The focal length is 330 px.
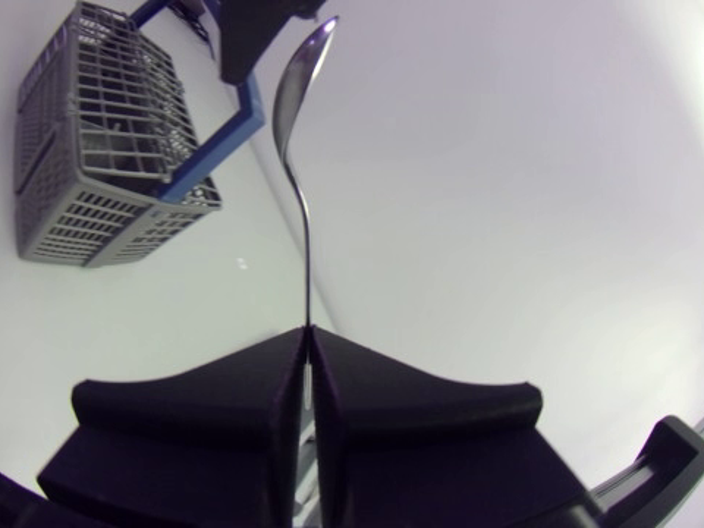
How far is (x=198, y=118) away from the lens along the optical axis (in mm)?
568

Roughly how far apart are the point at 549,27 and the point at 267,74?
78.3cm

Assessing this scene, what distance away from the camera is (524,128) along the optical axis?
25.04 inches

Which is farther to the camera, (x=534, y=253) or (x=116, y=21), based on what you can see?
(x=534, y=253)

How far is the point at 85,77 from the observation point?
15.0cm

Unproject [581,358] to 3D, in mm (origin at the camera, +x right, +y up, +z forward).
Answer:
(545, -225, 626)

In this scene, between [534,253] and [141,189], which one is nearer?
[141,189]

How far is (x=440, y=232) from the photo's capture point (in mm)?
699

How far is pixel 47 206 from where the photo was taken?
142 millimetres

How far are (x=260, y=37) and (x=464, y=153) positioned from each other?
2.072 feet

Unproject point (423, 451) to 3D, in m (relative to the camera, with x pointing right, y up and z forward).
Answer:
(0.010, -0.024, 0.038)

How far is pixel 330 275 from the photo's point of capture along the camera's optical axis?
762 millimetres

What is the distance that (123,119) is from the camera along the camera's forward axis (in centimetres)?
17.4

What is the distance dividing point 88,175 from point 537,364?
2.697 ft

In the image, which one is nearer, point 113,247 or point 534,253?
point 113,247

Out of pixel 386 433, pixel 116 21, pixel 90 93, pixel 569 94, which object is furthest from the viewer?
pixel 569 94

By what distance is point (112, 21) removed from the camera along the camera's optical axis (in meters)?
0.187

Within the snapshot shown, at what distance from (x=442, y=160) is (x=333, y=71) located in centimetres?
35.3

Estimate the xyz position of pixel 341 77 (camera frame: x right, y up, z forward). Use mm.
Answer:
(-17, 459, 731)

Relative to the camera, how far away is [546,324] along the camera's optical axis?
0.648 meters

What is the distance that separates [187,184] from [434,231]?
58.3 centimetres

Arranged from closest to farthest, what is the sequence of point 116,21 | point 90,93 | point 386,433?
point 386,433, point 90,93, point 116,21

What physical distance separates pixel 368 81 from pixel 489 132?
308mm
